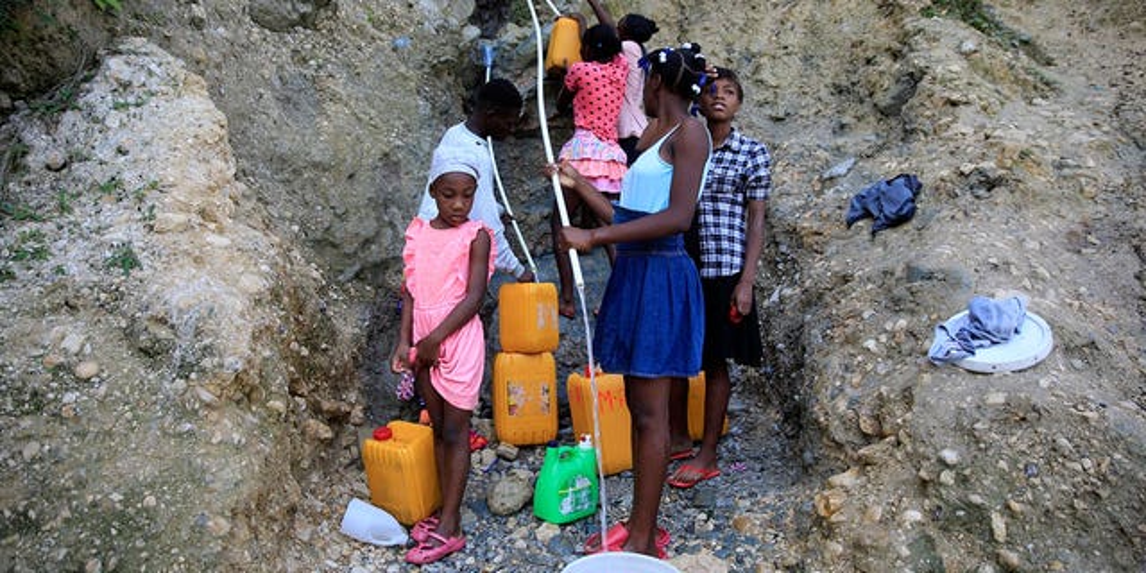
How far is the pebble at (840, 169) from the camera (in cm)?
535.9
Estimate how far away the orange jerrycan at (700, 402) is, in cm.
438.7
